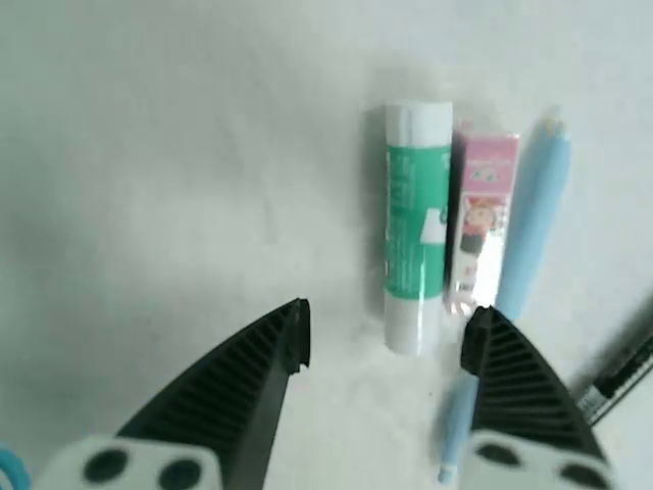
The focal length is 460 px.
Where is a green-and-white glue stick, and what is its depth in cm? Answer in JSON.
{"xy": [413, 240], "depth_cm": 15.2}
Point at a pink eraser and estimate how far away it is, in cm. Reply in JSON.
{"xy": [479, 218], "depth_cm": 15.5}
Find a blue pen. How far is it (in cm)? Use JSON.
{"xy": [520, 256], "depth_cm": 16.6}
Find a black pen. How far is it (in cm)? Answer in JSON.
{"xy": [622, 379], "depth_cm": 17.9}
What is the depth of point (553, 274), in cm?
17.0
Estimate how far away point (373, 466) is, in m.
0.20
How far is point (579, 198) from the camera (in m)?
0.16
